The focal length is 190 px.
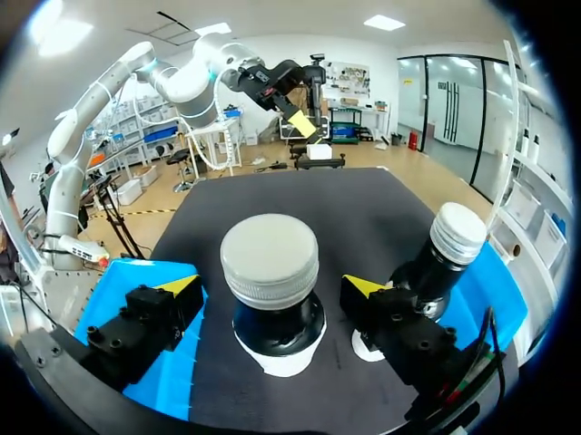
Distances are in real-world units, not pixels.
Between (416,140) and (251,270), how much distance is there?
4.58 m

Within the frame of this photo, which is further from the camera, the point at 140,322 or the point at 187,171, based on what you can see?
the point at 187,171

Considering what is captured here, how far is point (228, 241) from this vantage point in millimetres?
78

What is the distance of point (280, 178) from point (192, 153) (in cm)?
175.9

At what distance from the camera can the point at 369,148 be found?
329.0 cm

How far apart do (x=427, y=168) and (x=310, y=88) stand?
2.34 metres

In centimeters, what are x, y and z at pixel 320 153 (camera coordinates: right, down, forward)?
(52.1, -75.4, 234.9)

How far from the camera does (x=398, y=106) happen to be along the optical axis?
11.827 feet

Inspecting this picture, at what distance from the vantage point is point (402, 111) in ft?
11.65

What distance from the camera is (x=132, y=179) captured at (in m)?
2.29

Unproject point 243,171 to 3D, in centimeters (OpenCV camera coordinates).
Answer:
(-51.1, -57.1, 262.7)

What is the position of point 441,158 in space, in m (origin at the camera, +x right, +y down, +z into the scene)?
(3.243, -1.092, 2.725)

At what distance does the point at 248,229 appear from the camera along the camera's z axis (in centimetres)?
8.3

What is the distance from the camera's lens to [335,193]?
1.618ft

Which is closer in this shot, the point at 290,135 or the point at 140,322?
the point at 140,322

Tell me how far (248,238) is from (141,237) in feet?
6.44

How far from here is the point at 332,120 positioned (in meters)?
3.46

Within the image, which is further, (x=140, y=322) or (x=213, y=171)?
(x=213, y=171)

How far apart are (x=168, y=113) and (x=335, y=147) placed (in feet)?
11.28

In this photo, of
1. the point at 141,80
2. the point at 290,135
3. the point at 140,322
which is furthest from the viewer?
the point at 290,135

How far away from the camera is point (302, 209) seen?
44.2 centimetres

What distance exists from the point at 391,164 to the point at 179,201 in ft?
10.12

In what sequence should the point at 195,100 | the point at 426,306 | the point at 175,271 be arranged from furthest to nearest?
the point at 195,100 → the point at 175,271 → the point at 426,306
